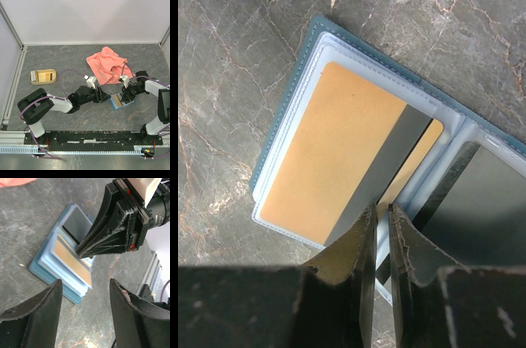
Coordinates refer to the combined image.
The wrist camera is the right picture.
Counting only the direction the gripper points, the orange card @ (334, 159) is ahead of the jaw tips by 0.5 in.
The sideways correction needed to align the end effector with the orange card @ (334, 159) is 0.8 in to the left.
